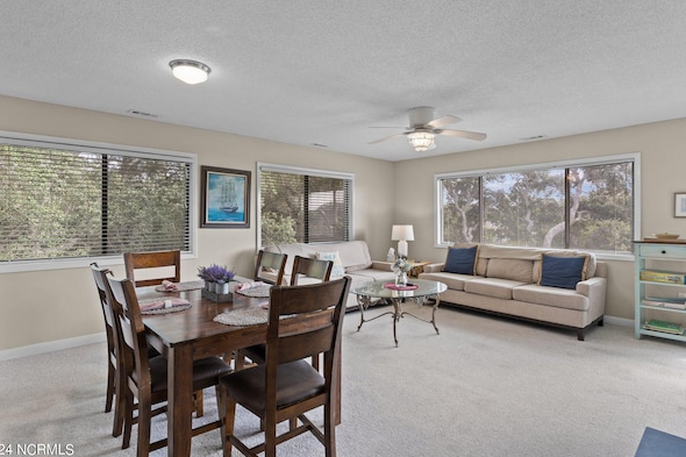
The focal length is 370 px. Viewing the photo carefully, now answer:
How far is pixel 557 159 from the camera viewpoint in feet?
16.4

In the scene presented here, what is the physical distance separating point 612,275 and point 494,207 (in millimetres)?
1774

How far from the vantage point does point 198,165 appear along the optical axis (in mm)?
4524

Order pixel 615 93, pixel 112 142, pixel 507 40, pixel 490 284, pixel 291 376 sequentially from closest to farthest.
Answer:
pixel 291 376 → pixel 507 40 → pixel 615 93 → pixel 112 142 → pixel 490 284

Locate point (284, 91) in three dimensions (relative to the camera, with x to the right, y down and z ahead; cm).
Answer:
(-51, -120, 324)

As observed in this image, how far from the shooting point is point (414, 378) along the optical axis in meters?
3.01

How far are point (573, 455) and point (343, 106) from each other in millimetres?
3161

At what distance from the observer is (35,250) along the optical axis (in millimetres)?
3533

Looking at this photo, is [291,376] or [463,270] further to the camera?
[463,270]

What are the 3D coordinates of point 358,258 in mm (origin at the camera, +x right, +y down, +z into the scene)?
(253, 487, 6023)

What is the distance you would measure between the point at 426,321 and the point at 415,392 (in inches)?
76.5

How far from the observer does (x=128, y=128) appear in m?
4.00

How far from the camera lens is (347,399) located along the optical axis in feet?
8.76

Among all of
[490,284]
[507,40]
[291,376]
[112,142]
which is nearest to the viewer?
[291,376]

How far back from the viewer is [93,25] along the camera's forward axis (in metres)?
2.11

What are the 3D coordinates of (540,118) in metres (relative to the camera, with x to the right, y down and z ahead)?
(2.12, -1.19, 4.00)

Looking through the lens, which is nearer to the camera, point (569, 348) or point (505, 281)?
point (569, 348)

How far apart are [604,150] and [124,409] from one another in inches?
215

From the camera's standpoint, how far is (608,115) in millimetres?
3926

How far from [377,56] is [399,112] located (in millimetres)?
1308

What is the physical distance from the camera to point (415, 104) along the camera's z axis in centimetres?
350

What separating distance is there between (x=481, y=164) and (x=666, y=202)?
2291 mm

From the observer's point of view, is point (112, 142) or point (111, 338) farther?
point (112, 142)
